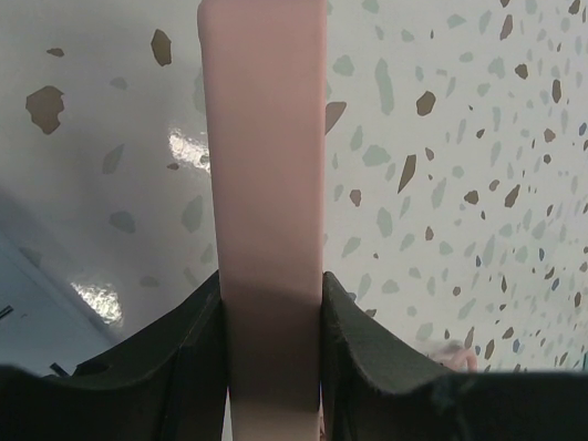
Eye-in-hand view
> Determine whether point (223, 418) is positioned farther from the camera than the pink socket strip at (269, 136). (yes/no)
Yes.
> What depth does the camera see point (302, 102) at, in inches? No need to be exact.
Approximately 4 inches.
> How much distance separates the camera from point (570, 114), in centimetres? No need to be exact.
Approximately 39 centimetres.
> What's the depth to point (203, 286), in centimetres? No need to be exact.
Point (203, 286) sits about 12 centimetres away.
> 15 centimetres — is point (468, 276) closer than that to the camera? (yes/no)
No.
